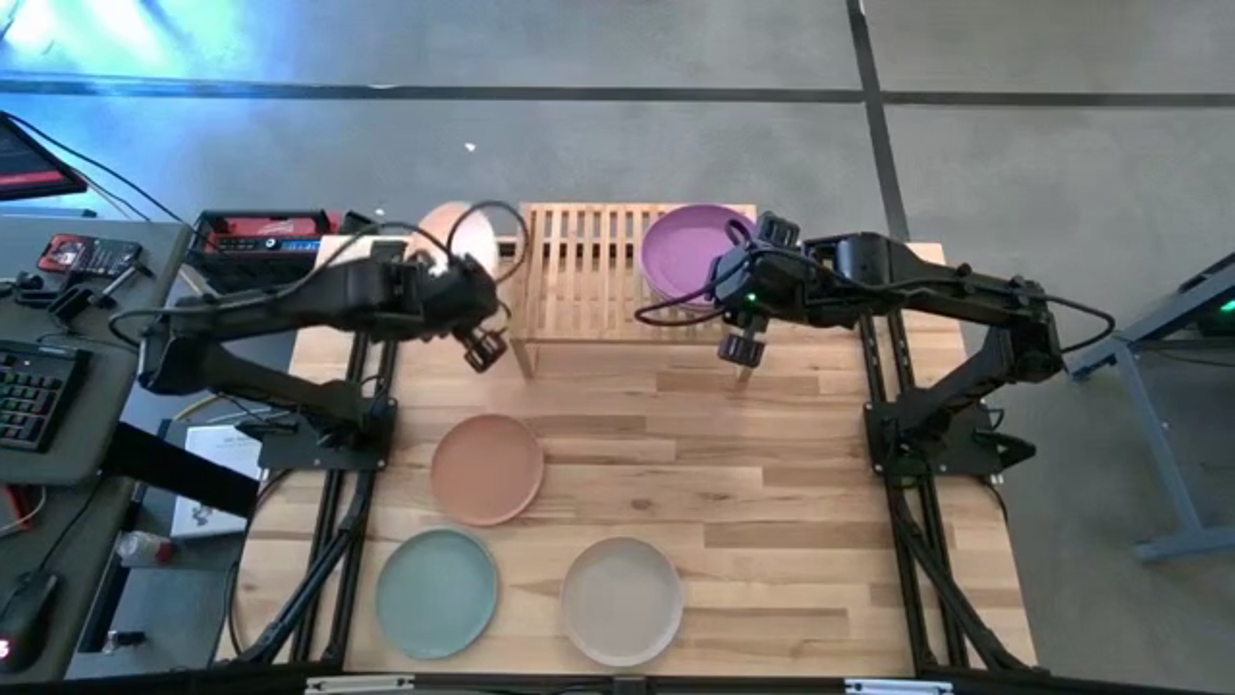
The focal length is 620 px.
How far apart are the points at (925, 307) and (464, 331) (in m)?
0.555
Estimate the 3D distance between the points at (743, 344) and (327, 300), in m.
0.471
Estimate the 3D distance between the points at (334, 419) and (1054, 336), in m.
0.924
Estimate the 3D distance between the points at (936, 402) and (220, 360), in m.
0.932
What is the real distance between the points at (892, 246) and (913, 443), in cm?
44.3
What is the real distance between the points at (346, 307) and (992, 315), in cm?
66.2
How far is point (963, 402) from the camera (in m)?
0.820
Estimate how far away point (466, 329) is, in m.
0.824
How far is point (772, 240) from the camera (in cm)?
72.8
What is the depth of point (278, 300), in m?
0.657
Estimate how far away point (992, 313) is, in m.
0.610
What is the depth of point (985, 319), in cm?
62.1
